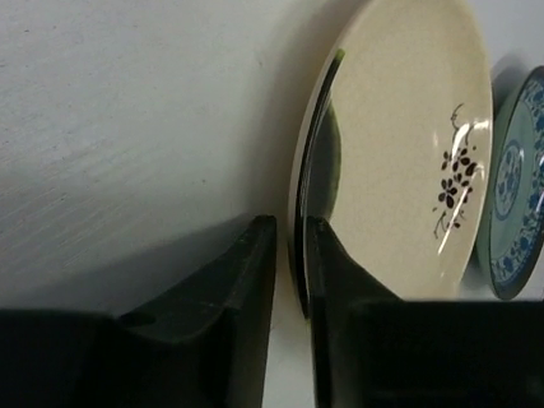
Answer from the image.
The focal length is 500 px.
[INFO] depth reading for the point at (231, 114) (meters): 0.132
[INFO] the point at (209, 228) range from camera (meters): 0.135
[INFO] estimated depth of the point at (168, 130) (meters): 0.119
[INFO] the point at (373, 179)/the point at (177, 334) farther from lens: point at (373, 179)
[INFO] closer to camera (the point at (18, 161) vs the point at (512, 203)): point at (18, 161)
